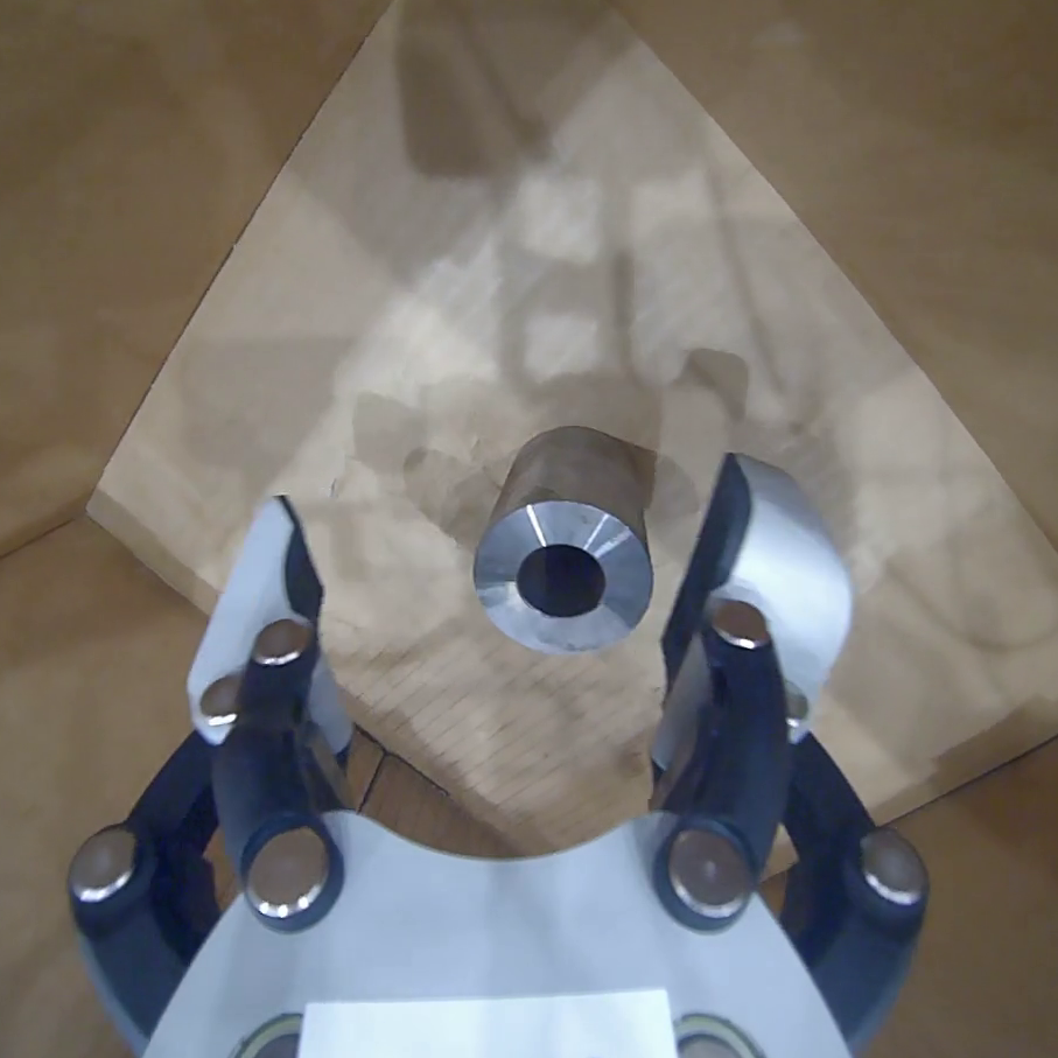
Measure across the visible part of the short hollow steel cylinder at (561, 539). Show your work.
True span ≈ 3.4 cm
Edge pixels: (481, 539), (645, 539)
Span in pixels = 645 - 481 = 164 px
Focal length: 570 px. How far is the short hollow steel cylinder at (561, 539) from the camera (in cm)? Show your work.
Depth = focal length · true span / span in pixels = 570 · 3.4 / 164 = 11.8 cm
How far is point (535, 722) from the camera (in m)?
0.20
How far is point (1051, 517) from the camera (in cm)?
13.9
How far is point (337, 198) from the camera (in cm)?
14.4
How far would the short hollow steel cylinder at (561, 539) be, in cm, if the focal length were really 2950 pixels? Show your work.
Depth = focal length · true span / span in pixels = 2950 · 3.4 / 164 = 61.2 cm
